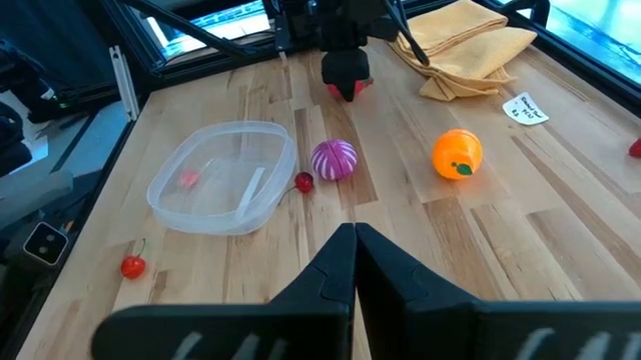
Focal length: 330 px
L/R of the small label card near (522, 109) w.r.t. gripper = right
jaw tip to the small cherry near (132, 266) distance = 351 millimetres
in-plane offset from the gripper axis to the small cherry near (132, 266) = left 229 millimetres; down 162 millimetres
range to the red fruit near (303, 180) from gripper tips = 299 millimetres
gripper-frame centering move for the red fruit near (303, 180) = left 39 millimetres; down 86 millimetres
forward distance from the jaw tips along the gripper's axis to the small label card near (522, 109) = 345 millimetres
